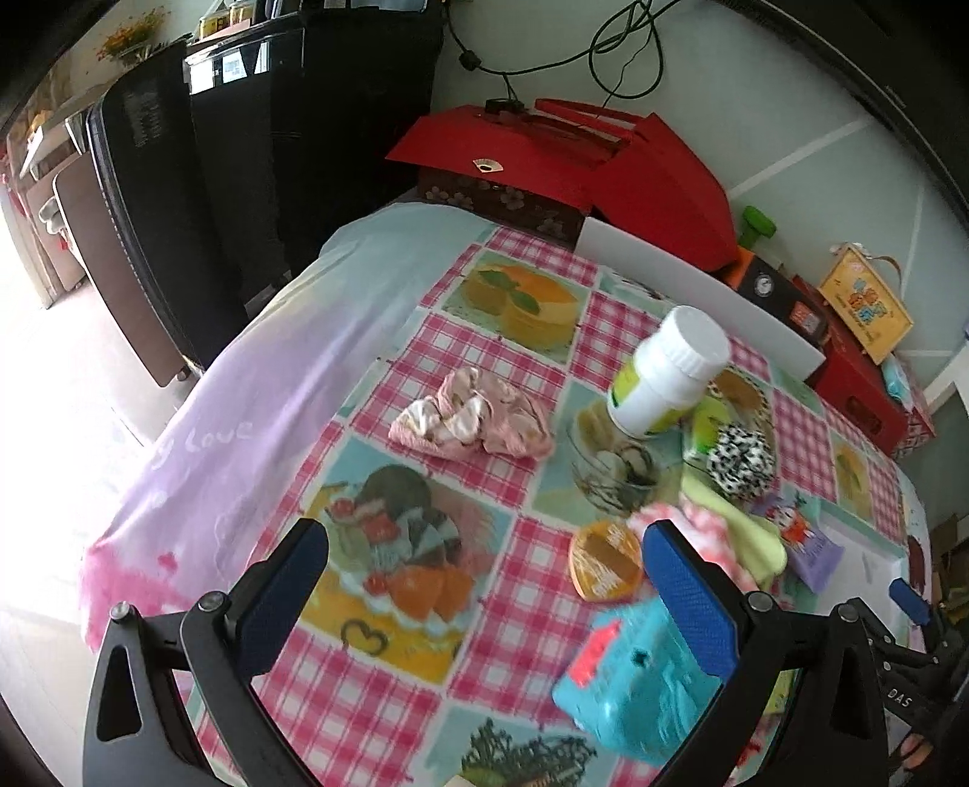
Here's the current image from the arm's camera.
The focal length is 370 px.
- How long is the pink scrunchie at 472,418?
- around 9.5 centimetres
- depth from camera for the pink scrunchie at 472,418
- around 21.9 centimetres
